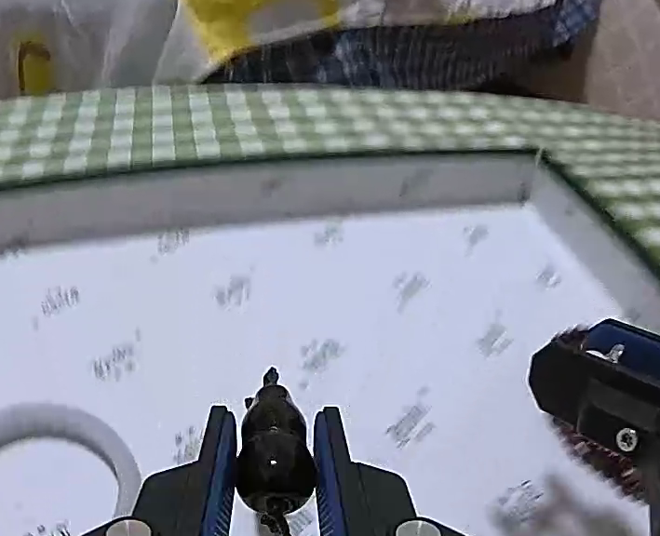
how far point x=55, y=431 from point x=264, y=274
Use mm. -> 111 millimetres
how far point x=174, y=336 from point x=465, y=438
Use mm. -> 114 millimetres
how far point x=644, y=18 from point x=323, y=366
Use mm. -> 1663 millimetres
I'd like to know how much farther point x=264, y=274 is than point x=323, y=366 from where the camera is. Use mm. -> 35 millimetres
In this picture, how far from the camera is point x=220, y=11? Use mm. -> 460 millimetres
From the camera's point of view, which is nearer: point x=174, y=336 or point x=644, y=18? -> point x=174, y=336
